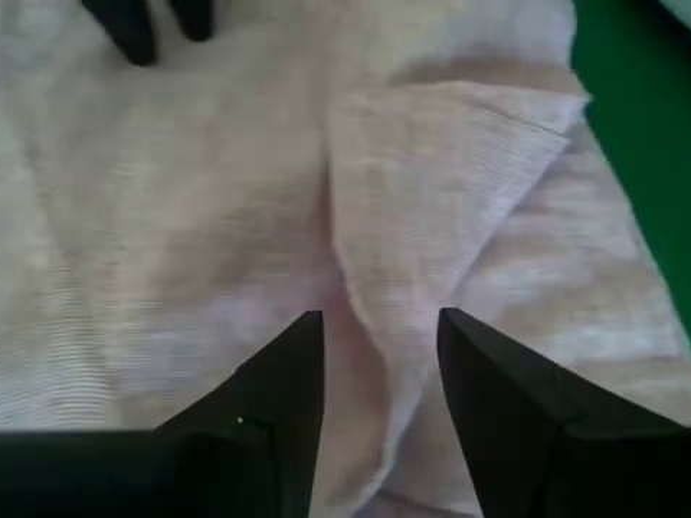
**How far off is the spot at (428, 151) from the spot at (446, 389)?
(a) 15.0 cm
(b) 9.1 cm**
(b)

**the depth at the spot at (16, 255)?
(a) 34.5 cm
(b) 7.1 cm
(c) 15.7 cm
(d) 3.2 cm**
(c)

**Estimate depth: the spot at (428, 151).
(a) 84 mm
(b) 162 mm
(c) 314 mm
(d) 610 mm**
(b)

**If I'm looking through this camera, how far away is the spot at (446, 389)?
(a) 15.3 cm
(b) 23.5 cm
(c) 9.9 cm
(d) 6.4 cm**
(c)

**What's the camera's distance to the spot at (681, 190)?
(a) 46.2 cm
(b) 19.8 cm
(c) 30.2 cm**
(b)

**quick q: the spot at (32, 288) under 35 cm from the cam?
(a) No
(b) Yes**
(b)

